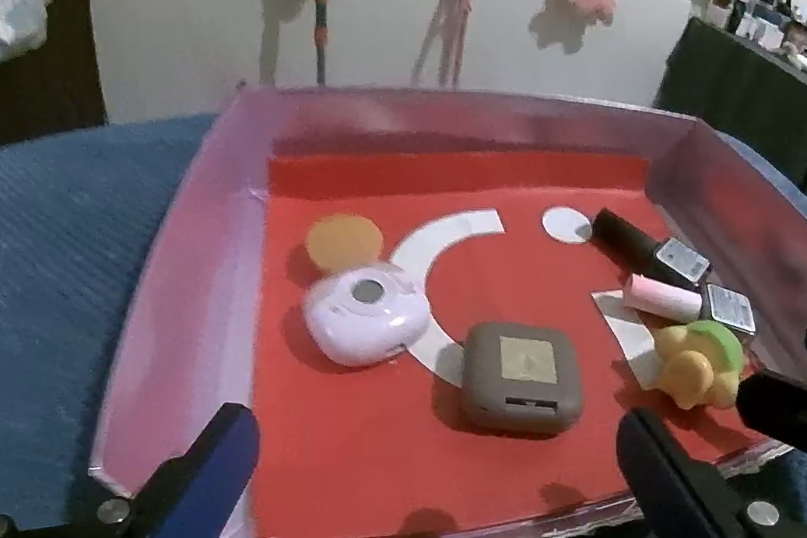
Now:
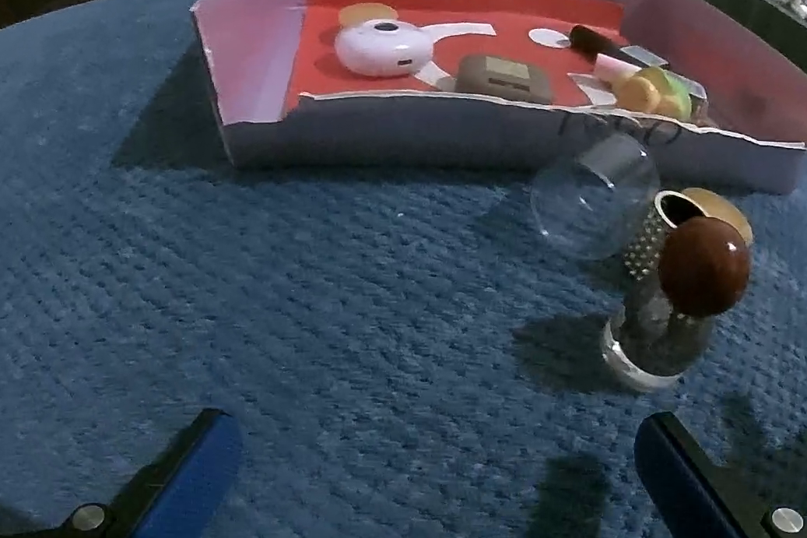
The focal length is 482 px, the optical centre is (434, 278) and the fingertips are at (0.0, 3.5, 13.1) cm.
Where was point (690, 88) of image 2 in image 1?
[740, 325]
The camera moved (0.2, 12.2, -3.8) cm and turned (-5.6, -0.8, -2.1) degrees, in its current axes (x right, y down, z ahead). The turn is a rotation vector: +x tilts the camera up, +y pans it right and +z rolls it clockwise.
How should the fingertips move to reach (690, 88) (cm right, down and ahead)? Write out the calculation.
Match in image 1: (740, 325)
Lens distortion: too large to triangulate
Depth ≈ 25.1 cm
Right of the camera ≈ 15.9 cm
Down from the camera ≈ -11.8 cm
From the fingertips = (right, down, depth) − fingertips = (15.9, -11.8, 25.1) − (0.0, 3.5, 13.1) = (15.9, -15.3, 12.0) cm
Would closing now pinch that exact spot? no
